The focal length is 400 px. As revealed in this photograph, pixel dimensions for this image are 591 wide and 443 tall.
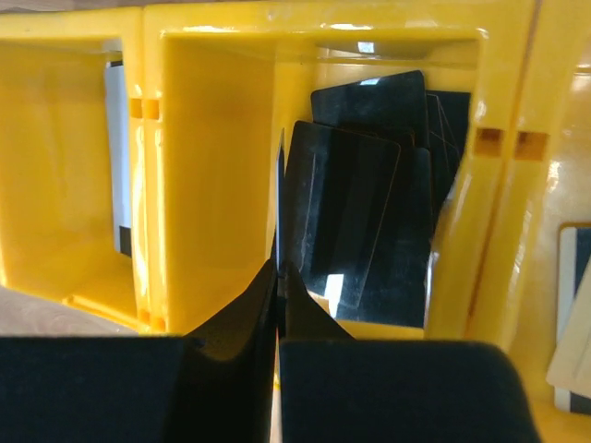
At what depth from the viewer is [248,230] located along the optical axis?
20.7cm

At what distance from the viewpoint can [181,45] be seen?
13.9 cm

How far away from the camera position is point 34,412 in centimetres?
3.0

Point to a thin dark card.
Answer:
(279, 185)

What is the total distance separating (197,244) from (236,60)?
0.080m

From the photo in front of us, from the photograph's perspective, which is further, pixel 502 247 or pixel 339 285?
pixel 339 285

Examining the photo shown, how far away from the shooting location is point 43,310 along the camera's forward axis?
1.177 feet

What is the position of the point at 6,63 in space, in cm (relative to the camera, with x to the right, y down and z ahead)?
(-14.5, -7.9, 19.7)

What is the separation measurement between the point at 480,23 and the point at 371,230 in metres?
0.108

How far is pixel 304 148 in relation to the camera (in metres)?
0.183

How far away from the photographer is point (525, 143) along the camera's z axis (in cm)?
9.5

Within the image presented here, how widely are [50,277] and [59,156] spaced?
7.5cm

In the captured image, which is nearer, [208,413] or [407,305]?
[208,413]

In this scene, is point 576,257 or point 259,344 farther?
point 576,257

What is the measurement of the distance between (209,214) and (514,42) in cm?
12.9

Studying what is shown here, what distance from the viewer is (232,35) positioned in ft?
0.407

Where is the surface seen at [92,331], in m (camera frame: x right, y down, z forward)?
(-0.170, 0.093, 0.333)

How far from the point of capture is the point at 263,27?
0.387 feet
